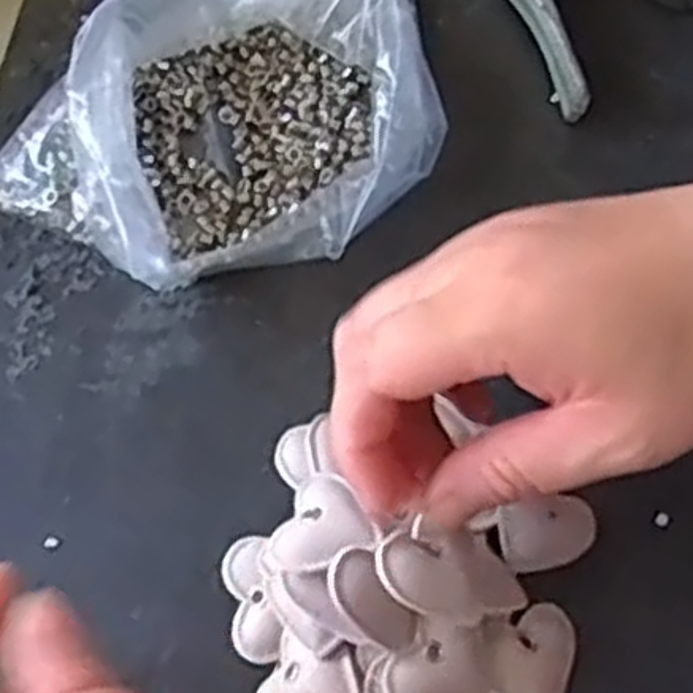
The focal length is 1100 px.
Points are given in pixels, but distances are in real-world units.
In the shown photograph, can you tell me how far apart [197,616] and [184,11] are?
19.9 centimetres

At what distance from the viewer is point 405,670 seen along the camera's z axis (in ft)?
1.045

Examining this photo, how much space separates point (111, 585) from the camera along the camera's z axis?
0.348 m

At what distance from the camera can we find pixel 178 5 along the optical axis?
0.367 m

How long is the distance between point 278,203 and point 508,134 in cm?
8.7

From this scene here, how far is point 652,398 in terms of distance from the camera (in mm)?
274

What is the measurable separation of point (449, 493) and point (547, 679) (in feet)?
0.232

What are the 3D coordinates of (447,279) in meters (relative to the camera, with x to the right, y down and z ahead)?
(0.026, -0.018, 0.281)

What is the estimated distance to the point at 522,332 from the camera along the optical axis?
0.873 ft

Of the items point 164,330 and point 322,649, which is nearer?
point 322,649

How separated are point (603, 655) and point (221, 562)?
116 millimetres

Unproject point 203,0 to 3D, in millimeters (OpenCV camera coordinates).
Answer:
(-51, -123, 376)

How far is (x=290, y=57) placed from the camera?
0.391 meters

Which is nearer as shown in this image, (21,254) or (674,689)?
(674,689)

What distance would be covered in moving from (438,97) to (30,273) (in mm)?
156

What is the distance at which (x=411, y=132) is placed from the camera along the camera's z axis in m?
0.379

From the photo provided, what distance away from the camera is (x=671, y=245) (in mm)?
270

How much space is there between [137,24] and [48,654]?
20.3 cm

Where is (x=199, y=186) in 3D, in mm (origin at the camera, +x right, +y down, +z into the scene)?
(-52, -57, 383)

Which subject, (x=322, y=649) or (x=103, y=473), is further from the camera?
(x=103, y=473)

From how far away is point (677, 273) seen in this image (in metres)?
0.266
